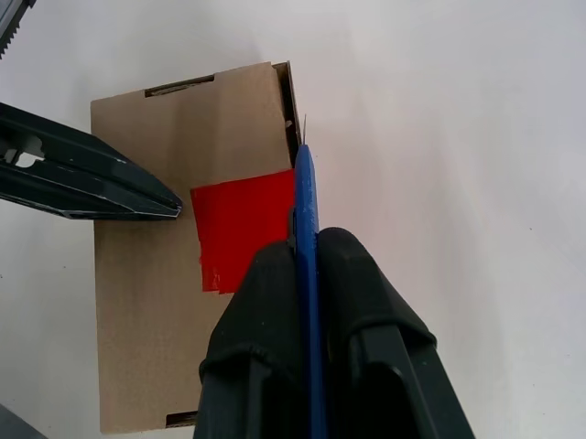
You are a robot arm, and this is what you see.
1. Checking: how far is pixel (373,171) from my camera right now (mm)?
211mm
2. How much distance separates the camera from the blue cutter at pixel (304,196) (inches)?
3.7in
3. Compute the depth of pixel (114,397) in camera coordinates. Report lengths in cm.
12.8cm
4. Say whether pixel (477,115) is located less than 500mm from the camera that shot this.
yep
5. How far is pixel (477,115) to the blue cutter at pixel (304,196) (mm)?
167mm
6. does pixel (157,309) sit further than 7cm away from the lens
yep
